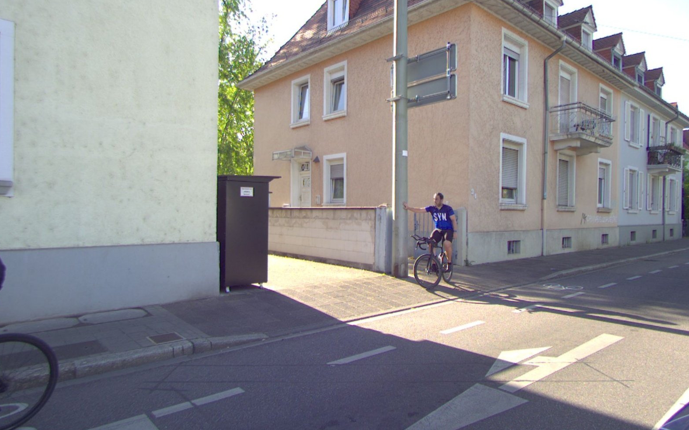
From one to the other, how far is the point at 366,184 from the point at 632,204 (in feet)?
51.9

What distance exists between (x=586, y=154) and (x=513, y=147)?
5.57 m

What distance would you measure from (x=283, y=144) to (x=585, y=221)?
42.2ft

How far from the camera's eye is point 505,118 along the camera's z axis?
13.6 meters

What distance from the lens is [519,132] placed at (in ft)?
46.4

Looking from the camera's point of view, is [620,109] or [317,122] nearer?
[317,122]

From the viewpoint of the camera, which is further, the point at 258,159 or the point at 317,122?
the point at 258,159

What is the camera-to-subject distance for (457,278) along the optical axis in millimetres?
9908

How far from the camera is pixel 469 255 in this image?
12.2m

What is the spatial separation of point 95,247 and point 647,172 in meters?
26.3

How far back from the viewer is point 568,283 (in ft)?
32.5

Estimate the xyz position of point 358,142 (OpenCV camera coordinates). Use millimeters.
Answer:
(495, -2506, 15474)

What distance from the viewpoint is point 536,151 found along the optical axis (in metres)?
15.0

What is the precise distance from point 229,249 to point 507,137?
10.1 metres

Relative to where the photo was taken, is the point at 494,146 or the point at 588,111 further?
the point at 588,111

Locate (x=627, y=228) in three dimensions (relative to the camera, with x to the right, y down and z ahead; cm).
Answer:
(1349, 64, 2140)

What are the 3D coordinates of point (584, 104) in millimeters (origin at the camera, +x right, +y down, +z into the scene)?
(8144, -3628, 15106)

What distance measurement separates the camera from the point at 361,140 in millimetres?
15397

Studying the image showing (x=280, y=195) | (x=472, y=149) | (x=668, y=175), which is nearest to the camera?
(x=472, y=149)

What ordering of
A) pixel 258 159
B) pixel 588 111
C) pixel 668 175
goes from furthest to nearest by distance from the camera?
pixel 668 175 → pixel 258 159 → pixel 588 111

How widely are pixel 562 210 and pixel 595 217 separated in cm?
332

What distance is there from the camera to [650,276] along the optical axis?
1121 cm

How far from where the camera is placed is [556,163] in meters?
16.0
